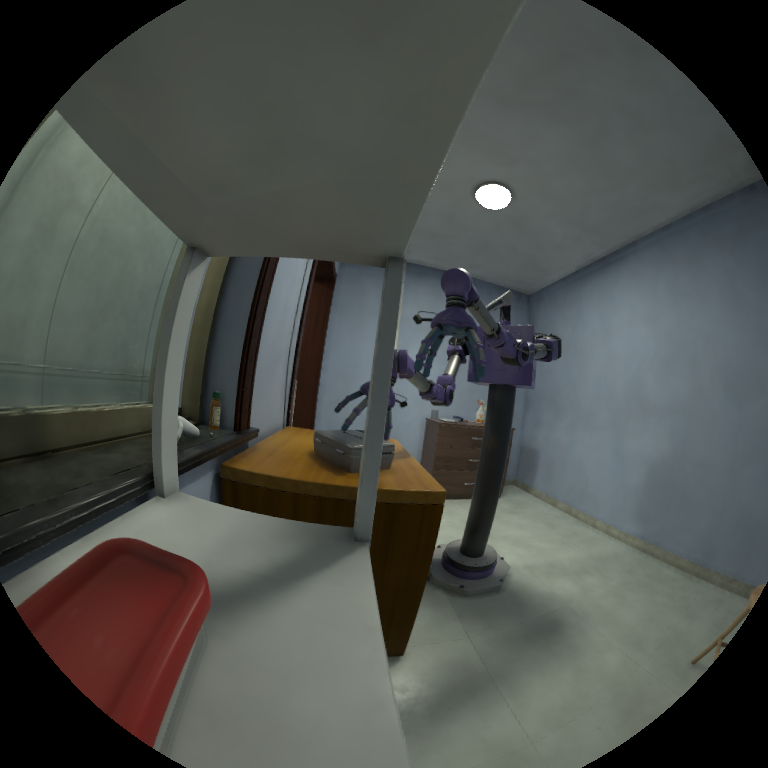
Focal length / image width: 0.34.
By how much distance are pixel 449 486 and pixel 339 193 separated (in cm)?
260.5

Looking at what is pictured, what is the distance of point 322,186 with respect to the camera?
19.0cm

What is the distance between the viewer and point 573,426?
2.149 m

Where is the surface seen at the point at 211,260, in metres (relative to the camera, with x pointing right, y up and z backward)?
(-0.570, 0.408, -0.661)

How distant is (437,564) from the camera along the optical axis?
1233 mm

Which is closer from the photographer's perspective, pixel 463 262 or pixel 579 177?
pixel 579 177

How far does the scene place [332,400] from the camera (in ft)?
8.956

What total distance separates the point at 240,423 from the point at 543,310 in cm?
340.6

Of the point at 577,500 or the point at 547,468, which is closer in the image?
the point at 577,500

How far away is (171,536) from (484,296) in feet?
11.284

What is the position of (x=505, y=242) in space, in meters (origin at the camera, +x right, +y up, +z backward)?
(1.190, 1.386, -2.097)

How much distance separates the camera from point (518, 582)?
104.4cm

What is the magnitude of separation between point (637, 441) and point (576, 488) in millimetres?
822

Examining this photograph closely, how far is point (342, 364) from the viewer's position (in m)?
2.754

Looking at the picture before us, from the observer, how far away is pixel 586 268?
1.999 m

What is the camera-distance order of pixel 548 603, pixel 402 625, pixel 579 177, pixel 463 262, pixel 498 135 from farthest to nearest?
pixel 463 262 > pixel 579 177 > pixel 498 135 > pixel 548 603 > pixel 402 625

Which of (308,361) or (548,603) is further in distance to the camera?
(308,361)

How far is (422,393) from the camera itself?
3.486 ft

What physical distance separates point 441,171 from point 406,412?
2.329 m

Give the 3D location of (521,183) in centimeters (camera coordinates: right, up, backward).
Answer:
(99.1, 144.6, -129.6)

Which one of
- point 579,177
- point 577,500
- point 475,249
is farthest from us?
point 475,249

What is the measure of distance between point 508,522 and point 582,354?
180.3cm

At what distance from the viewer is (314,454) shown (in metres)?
0.844
